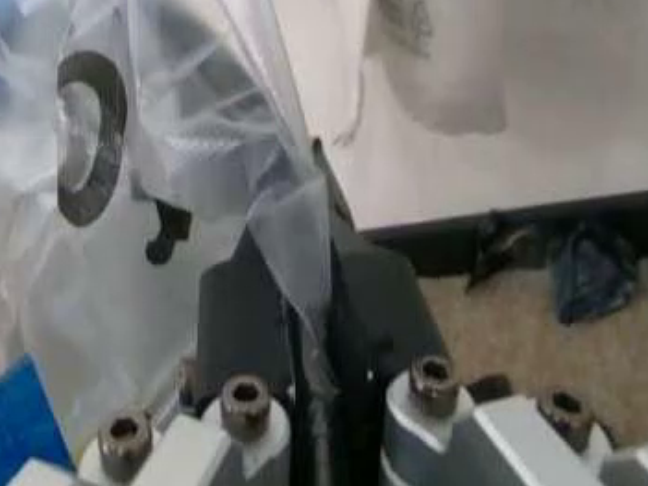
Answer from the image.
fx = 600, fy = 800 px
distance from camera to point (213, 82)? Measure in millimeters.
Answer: Point (213, 82) sits about 118 millimeters away.
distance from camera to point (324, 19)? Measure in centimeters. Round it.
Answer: Approximately 48 centimeters.
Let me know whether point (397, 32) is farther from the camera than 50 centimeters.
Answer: no
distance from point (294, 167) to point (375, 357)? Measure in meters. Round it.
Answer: Somewhere around 0.03 meters.
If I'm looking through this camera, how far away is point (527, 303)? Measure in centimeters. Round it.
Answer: It's 53 centimeters away.
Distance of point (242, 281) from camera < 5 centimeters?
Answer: no
